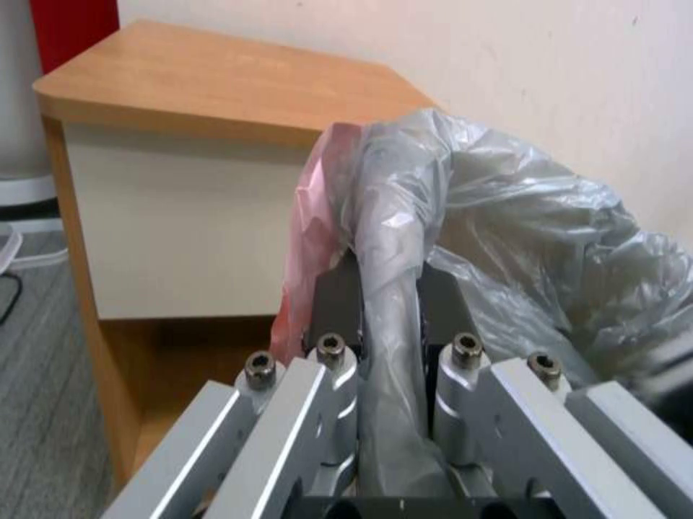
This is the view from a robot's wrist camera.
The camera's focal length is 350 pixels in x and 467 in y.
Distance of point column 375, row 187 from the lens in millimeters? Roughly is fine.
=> approx. 113 mm
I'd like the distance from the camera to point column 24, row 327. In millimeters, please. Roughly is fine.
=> approx. 657 mm
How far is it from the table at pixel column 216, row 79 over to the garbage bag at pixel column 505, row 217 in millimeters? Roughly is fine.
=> approx. 305 mm
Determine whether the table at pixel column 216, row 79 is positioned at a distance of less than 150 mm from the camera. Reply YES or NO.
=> NO
